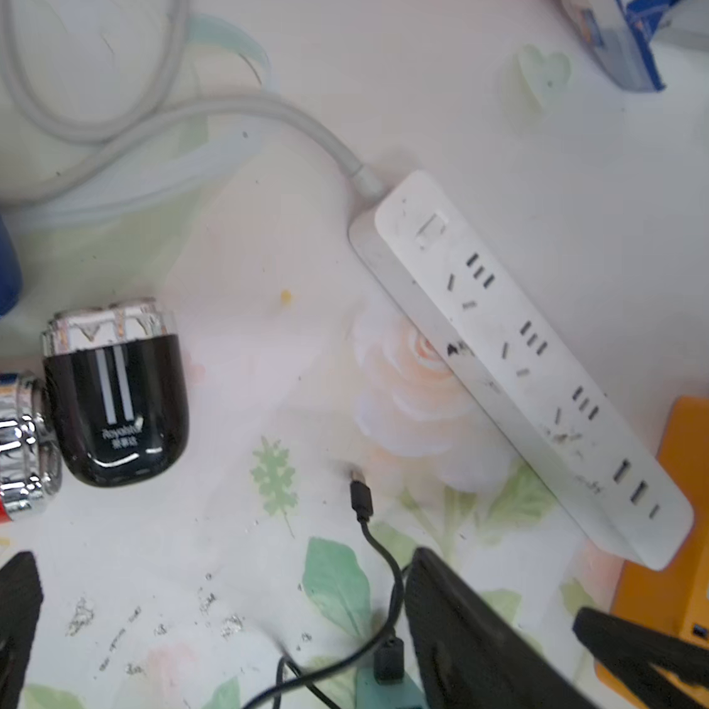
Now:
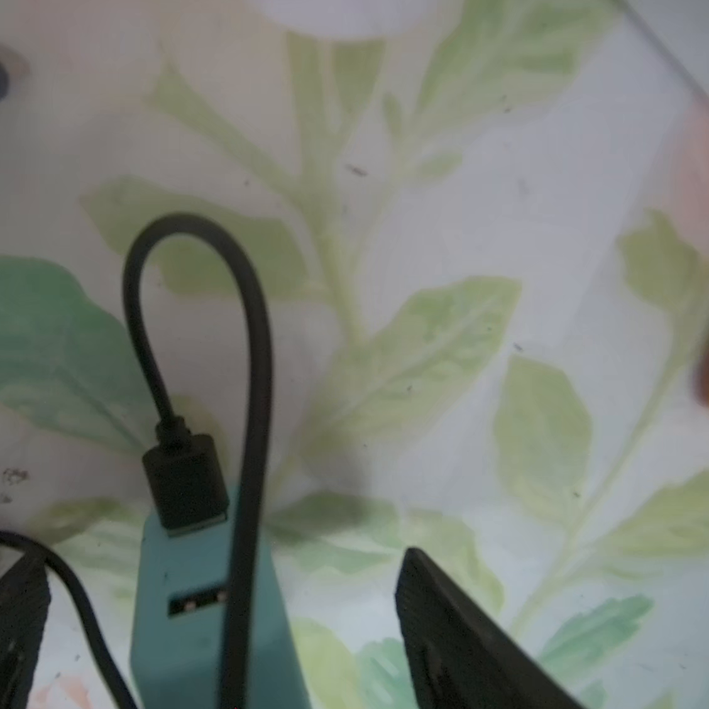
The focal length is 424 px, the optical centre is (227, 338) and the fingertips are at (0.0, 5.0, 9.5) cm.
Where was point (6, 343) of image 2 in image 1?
[322, 575]
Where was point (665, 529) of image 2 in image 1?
out of view
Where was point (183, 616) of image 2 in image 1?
out of view
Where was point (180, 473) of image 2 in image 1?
[390, 657]
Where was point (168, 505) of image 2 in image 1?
[380, 670]
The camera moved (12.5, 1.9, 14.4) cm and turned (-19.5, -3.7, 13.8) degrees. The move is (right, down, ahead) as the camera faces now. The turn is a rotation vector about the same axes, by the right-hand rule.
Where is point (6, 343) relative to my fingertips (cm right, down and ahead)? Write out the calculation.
Match in image 1: (322, 575)
Lens distortion: small
Without the rotation = (322, 575) rotated by (19.5, 3.7, -13.8) degrees = (372, 386)
Shift in x = 372 − 6 = 366 px
Pixels from centre = 372 − 227 = 145 px
Depth = (focal length × move right − pixels from centre × move ahead) / shift = (424 × 12.5 − 145 × 14.4) / 366 = (5300 − 2088) / 366 = 3212 / 366 = 8.8 cm
Right of the camera = (x − centre x) × depth / focal length = (6 − 227) × 8.8 / 424 = -4.6 cm
Down from the camera = (y − centre y) × depth / focal length = (343 − 338) × 8.8 / 424 = 0.1 cm
From the fingertips = (right, down, depth) − fingertips = (-4.6, 0.1, 8.8) − (0.0, 5.0, 9.5) = (-4.6, -4.9, -0.7) cm
Would the fingertips close on that exact spot? no
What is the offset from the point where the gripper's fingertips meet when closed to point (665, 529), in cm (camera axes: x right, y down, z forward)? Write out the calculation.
Match in image 1: out of view, so can't triangulate
Depth by eye ≈ 12.1 cm
Right of the camera ≈ 12.6 cm
Down from the camera ≈ 5.1 cm
From the fingertips = (right, down, depth) − fingertips = (12.6, 5.1, 12.1) − (0.0, 5.0, 9.5) = (12.6, 0.1, 2.6) cm
Would the fingertips close on that exact spot? no
